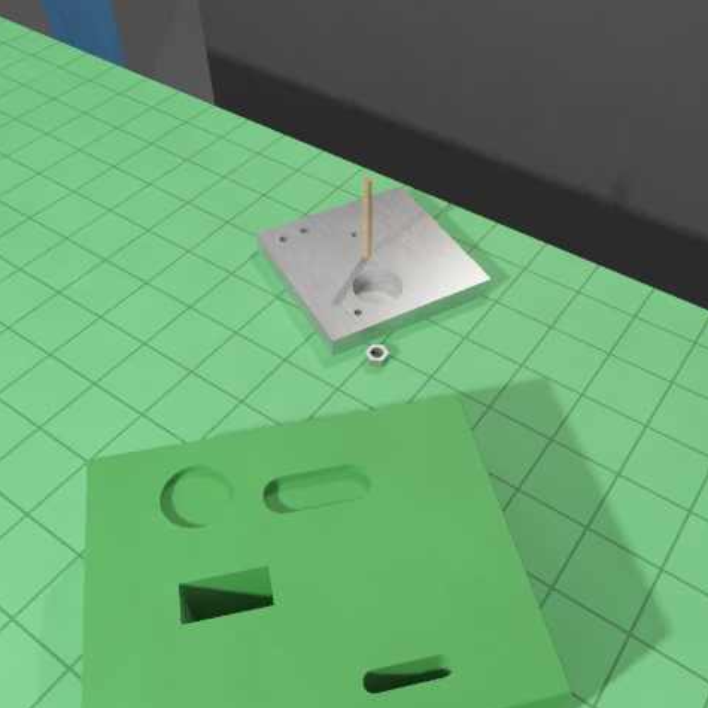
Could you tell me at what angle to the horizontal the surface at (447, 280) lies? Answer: 0 degrees
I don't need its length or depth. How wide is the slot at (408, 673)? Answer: 0.009 m
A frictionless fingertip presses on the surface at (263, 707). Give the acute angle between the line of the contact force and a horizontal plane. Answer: 90 degrees
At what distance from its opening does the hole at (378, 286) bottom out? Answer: 0.012 m
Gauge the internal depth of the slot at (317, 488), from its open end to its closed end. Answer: 0.006 m
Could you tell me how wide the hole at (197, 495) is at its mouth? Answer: 0.034 m
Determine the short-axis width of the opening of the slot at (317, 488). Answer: 0.020 m
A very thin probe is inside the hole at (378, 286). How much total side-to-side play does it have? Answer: 0.034 m
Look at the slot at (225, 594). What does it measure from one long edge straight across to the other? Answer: 0.019 m
